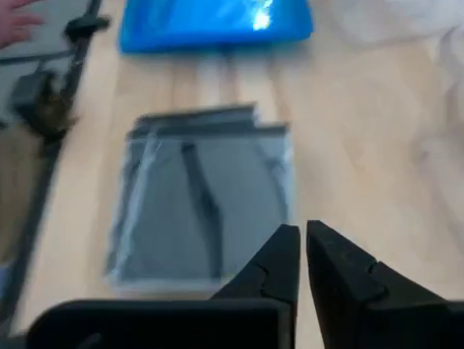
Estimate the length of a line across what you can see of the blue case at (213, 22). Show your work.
Actual size ≈ 24.8 cm
Endpoints: (122, 22), (312, 22)
Apparent size = 312 - 122 = 190 px
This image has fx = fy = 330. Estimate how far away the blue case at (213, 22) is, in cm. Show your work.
Depth = focal length * actual size / apparent size = 330 * 24.8 / 190 = 43.1 cm
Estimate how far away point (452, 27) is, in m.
0.43
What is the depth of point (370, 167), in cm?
30.9
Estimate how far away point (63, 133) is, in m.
0.34
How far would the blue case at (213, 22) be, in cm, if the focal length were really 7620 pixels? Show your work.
Depth = focal length * actual size / apparent size = 7620 * 24.8 / 190 = 994.6 cm
